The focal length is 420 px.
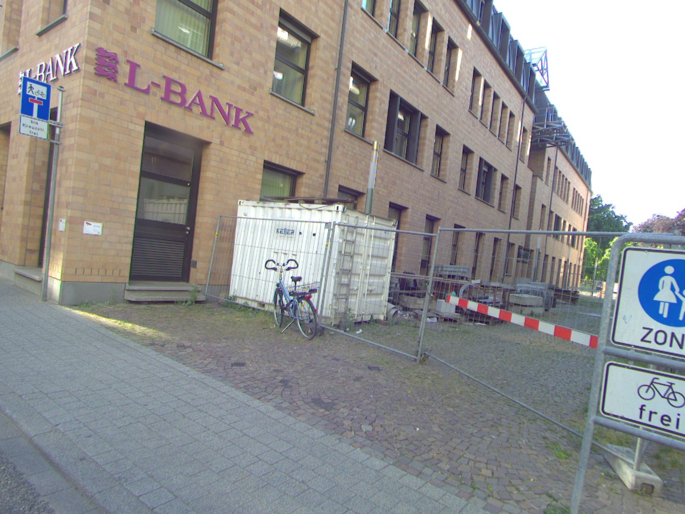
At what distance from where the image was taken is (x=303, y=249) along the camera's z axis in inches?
346

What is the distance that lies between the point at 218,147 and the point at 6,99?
5.43m

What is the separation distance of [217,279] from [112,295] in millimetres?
2306

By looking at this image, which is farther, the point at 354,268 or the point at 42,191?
the point at 42,191

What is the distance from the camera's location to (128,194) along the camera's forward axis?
28.3ft

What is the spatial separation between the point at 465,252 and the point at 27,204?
58.7 ft

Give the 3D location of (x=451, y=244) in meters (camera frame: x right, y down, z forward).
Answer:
(5.35, -0.57, 20.29)

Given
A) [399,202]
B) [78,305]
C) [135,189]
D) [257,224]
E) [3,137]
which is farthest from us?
[399,202]

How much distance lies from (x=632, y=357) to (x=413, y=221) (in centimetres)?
964

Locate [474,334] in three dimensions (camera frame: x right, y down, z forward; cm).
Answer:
(308, 174, 964)

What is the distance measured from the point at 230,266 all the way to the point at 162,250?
1.55 meters

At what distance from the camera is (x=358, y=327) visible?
9108 mm

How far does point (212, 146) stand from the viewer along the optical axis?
9903mm

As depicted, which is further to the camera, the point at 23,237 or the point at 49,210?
the point at 23,237

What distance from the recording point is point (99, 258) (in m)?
8.33

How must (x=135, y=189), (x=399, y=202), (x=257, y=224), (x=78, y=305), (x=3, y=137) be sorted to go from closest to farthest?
(x=78, y=305)
(x=135, y=189)
(x=257, y=224)
(x=3, y=137)
(x=399, y=202)

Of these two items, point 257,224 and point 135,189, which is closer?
point 135,189

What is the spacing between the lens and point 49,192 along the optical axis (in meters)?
9.75

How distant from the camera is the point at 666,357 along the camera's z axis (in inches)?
89.6

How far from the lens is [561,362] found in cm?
748

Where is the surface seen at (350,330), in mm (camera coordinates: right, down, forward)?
(175, 1386, 8277)

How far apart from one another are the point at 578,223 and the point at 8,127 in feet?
165

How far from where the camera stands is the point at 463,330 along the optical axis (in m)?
9.66
